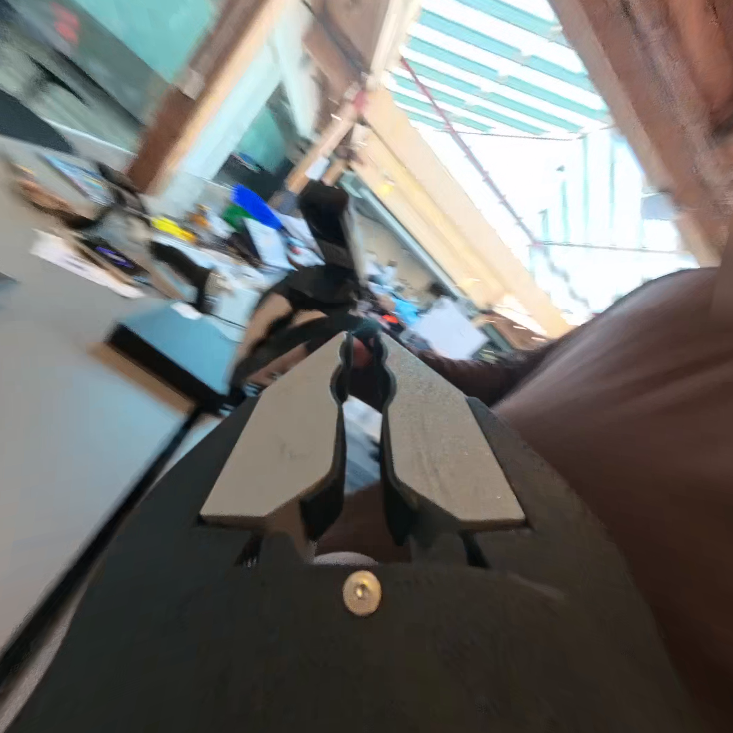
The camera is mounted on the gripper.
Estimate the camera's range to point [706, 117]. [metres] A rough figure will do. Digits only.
2.1
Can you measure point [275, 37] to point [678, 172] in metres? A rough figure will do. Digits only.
5.7
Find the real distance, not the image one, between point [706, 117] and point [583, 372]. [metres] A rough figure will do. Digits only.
3.1
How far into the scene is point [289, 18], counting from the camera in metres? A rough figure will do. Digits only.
4.8
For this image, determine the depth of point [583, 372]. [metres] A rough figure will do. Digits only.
0.3
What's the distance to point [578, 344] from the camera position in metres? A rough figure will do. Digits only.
0.3
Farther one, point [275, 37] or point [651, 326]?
point [275, 37]
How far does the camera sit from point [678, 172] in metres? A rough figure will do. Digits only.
2.2
